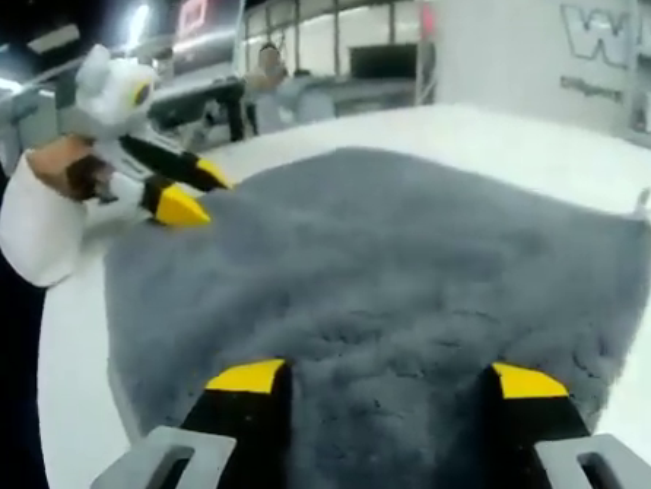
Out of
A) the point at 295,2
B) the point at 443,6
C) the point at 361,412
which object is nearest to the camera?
the point at 361,412

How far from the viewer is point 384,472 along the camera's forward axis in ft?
0.237

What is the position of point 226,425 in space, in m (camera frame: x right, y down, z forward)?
(-0.029, 0.050, 0.073)

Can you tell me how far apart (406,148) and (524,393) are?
0.421 meters

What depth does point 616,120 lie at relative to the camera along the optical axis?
1.428 metres

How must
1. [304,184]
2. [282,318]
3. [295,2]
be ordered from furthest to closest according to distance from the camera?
[295,2]
[304,184]
[282,318]

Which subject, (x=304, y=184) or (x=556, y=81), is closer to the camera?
(x=304, y=184)

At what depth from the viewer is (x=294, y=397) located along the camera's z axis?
0.100 metres

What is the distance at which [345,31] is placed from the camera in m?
3.707

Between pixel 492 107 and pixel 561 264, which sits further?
pixel 492 107

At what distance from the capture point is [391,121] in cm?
63.4

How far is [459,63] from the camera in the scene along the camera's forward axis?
7.212 feet

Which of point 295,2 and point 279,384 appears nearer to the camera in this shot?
point 279,384

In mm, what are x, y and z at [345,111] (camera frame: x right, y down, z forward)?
(127, -1019, 2226)

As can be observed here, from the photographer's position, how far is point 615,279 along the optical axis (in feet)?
0.396

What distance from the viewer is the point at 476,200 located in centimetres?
22.3

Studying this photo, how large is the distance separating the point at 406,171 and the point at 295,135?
13.73 inches

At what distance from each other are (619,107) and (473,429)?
8.968ft

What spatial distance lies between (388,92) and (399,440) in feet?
8.816

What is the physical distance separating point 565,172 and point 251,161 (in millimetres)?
458

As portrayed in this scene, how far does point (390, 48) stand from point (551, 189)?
11.680ft

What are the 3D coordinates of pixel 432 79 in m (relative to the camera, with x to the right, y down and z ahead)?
(0.920, -1.490, 2.375)

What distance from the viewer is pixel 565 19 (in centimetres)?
137.2
